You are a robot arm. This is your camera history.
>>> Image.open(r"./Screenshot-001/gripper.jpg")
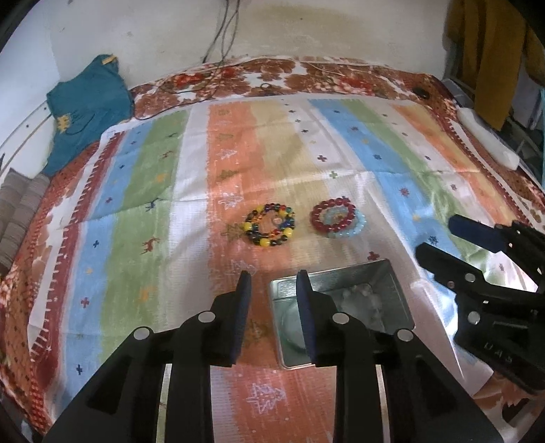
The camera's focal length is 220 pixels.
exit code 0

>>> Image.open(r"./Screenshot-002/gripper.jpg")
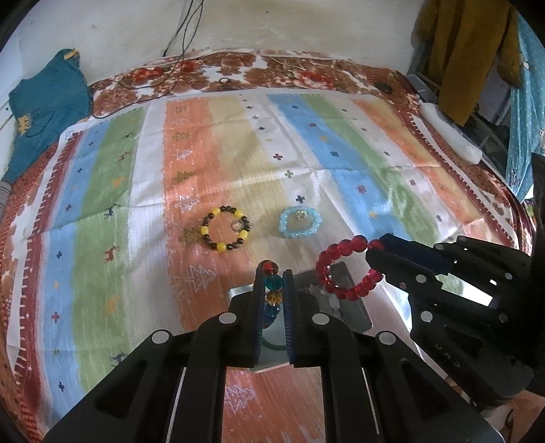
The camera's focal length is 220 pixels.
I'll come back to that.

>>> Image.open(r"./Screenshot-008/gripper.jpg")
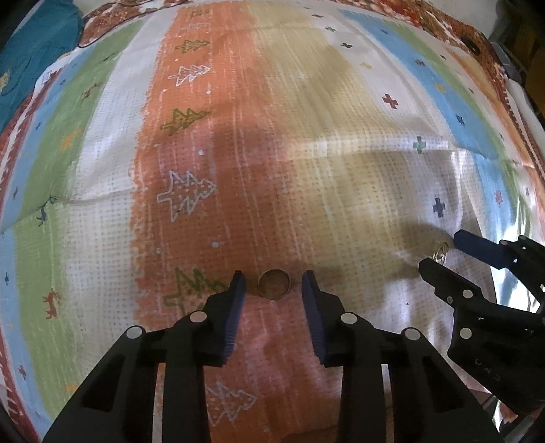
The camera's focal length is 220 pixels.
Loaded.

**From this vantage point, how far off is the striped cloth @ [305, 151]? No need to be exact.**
Roughly 145 mm.

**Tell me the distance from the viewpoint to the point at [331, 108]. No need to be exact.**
The camera is 157 mm from the point at [331, 108].

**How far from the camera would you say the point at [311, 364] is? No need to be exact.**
It's 108 mm away.

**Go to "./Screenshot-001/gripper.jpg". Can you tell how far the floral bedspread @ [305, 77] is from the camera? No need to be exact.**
It's roughly 718 mm from the lens.

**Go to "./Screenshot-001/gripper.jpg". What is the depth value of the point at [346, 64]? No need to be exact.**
Estimated at 768 mm.

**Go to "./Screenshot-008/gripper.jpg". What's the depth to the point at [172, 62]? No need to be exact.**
171 mm.

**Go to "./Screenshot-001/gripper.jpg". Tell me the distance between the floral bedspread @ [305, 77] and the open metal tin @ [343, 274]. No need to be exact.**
Close to 801 mm.

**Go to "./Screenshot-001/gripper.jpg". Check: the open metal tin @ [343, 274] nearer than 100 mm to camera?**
No

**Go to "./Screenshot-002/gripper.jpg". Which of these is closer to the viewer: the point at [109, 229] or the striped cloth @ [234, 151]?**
That would be the point at [109, 229].

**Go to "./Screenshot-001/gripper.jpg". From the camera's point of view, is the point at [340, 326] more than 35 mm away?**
Yes

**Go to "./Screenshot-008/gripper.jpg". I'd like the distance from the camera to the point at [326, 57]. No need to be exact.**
The depth is 184 mm.

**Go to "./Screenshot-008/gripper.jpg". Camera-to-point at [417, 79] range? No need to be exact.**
Approximately 195 mm.

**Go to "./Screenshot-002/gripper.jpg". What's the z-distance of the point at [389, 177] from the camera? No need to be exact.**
It's 458 mm away.

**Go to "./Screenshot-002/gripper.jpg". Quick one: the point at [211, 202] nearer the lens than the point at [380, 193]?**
Yes

